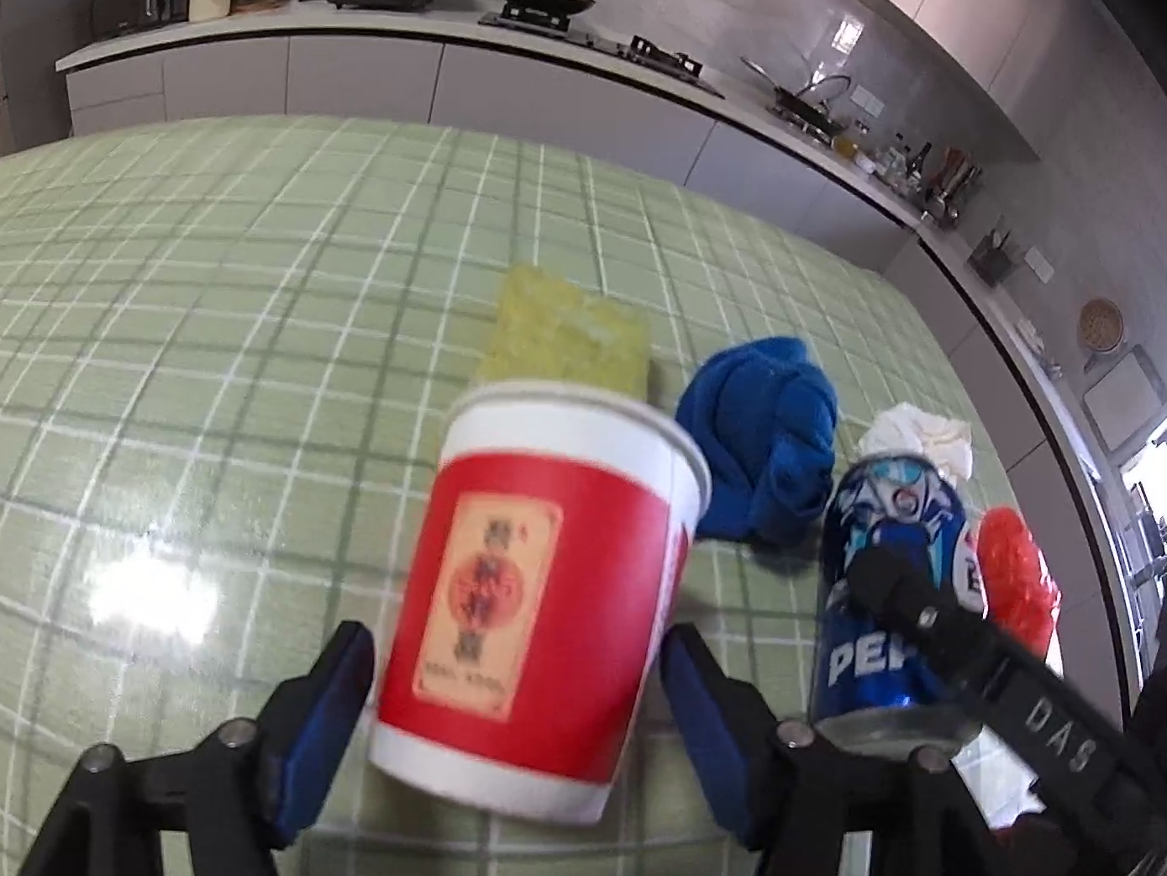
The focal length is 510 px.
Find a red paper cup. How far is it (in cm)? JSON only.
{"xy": [539, 599], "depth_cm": 8.6}
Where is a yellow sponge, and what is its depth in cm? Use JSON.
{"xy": [569, 339], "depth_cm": 17.1}
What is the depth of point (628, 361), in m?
0.174
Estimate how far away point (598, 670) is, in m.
0.086
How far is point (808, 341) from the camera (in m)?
0.267
